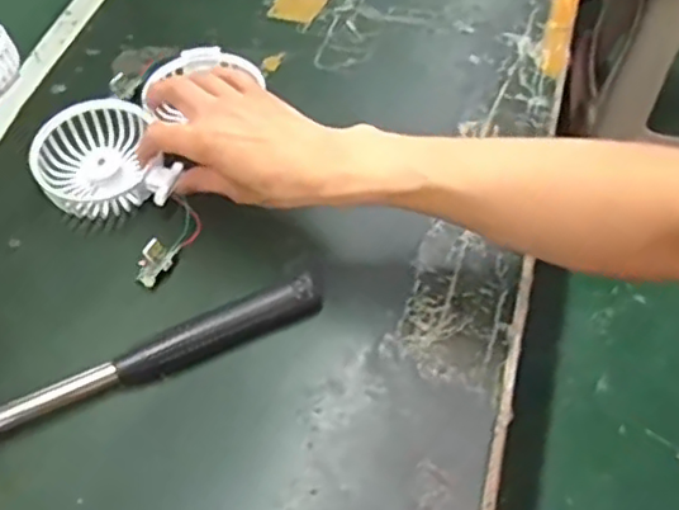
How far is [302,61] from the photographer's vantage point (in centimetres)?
62.8

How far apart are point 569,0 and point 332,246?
31.7 cm

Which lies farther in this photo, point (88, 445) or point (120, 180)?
point (120, 180)

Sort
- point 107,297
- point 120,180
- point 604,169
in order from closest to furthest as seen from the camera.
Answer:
point 604,169, point 107,297, point 120,180

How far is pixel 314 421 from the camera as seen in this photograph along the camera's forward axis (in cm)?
43.4

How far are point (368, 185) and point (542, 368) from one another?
83.1cm

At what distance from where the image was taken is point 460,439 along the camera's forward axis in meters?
0.434

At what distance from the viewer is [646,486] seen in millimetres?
1100

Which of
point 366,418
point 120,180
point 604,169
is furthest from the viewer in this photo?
point 120,180

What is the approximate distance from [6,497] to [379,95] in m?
0.388

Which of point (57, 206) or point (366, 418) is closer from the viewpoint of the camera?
point (366, 418)

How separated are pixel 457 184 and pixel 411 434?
0.140 m

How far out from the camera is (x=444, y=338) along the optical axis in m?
0.470

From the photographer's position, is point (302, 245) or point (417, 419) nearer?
point (417, 419)

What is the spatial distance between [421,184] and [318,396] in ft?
0.442

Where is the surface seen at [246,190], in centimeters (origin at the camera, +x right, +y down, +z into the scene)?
(-5.8, -3.9, 46.8)

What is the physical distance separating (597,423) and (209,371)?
33.45 inches

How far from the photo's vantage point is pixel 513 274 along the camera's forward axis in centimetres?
49.4

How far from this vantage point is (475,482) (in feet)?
1.377

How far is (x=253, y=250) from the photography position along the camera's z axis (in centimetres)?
51.0

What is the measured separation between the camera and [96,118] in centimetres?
54.6

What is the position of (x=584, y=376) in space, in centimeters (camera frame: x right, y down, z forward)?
(35.7, 17.8, 118.0)

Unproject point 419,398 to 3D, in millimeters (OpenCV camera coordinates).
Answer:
(45, 82, 449)
